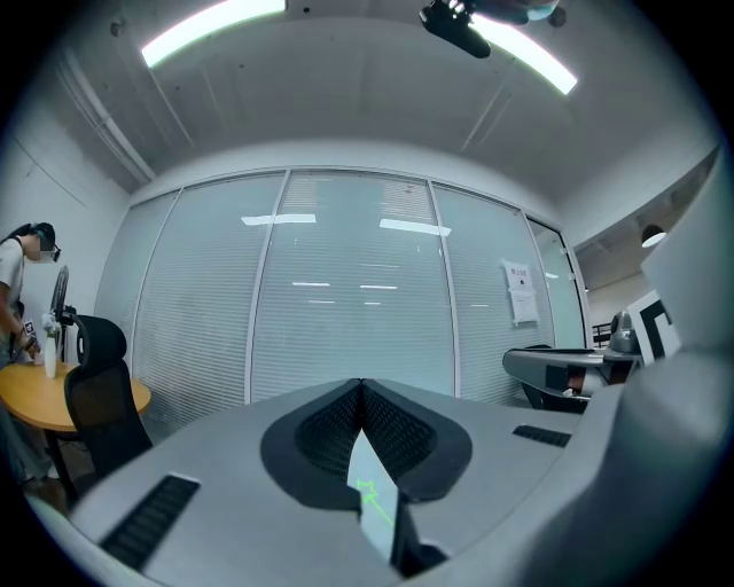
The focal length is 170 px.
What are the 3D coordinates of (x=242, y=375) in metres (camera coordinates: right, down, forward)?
(-0.653, 0.433, 0.751)

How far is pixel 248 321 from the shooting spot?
0.826m

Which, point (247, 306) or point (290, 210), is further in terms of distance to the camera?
point (290, 210)

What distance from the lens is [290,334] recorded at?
0.832 meters

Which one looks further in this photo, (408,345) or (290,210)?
(290,210)

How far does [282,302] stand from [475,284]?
116.9 centimetres

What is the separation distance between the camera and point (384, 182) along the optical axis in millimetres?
1163

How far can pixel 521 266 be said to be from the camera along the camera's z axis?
1.125m

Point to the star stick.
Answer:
(369,497)

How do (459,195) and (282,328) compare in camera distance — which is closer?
(282,328)

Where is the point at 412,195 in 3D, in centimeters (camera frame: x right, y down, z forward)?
(33.9, -72.6, 115.6)

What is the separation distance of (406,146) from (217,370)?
7.448 ft

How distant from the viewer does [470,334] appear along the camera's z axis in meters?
0.926

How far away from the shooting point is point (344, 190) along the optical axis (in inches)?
43.44

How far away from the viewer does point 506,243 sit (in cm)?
116.9

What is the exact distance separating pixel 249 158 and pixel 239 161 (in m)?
0.104

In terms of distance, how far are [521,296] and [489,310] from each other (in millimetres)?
382

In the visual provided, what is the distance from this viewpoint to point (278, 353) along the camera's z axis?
0.800 metres
